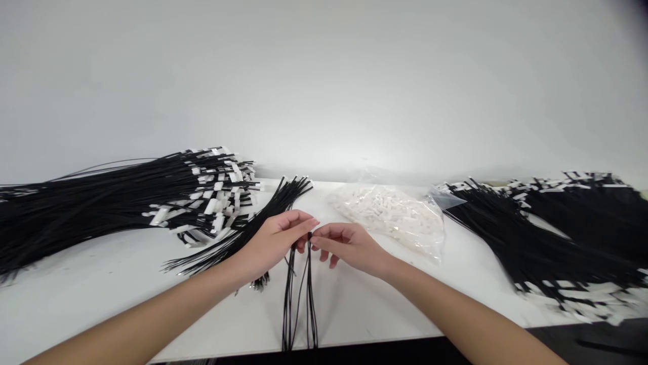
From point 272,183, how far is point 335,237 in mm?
296

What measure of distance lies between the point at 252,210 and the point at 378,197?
0.32 meters

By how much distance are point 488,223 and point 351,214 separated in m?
0.32

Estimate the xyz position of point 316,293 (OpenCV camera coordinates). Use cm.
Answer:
(-2.0, 21.4, 22.8)

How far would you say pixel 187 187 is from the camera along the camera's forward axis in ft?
0.88

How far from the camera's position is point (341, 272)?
0.26 meters

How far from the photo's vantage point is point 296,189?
42.3 centimetres

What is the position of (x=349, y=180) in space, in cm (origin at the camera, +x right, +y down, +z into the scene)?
(5.8, -0.2, 48.0)

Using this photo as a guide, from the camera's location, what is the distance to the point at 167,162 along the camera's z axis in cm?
31.4

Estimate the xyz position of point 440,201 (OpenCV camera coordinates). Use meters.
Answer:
(0.280, 0.071, 0.404)

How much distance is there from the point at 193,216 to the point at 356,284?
0.31 m

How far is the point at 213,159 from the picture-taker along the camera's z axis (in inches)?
12.85

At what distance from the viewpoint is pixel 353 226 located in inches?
9.31

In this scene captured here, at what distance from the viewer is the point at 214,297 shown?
15.9 centimetres

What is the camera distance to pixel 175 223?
0.865ft

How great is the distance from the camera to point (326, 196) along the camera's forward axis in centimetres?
41.8
